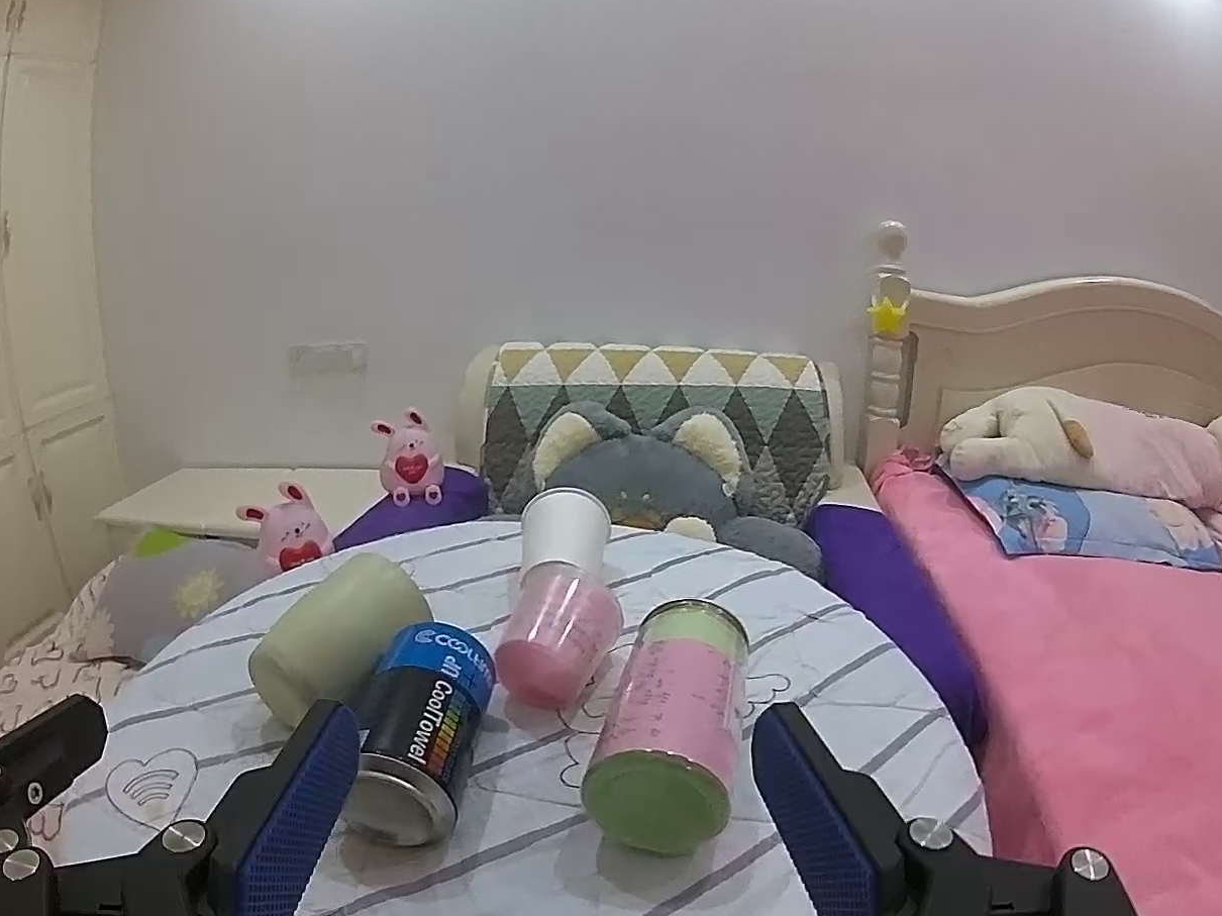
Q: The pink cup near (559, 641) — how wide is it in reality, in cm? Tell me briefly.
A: The pink cup near (559, 641) measures 5.8 cm across.
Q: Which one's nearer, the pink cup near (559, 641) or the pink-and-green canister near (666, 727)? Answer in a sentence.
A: In this photo, of the pink cup near (559, 641) and the pink-and-green canister near (666, 727), the one closer to the camera is the pink-and-green canister.
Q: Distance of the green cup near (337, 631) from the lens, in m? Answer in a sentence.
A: In camera coordinates, the green cup near (337, 631) has a depth of 0.340 m.
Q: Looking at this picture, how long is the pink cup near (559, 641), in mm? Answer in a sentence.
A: Tip to tip, the pink cup near (559, 641) measures about 86 mm.
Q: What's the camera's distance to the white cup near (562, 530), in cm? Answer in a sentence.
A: The white cup near (562, 530) is at a depth of 46.3 cm.
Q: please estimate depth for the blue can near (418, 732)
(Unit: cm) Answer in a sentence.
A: Measured from the camera, the blue can near (418, 732) is 26.3 cm away.
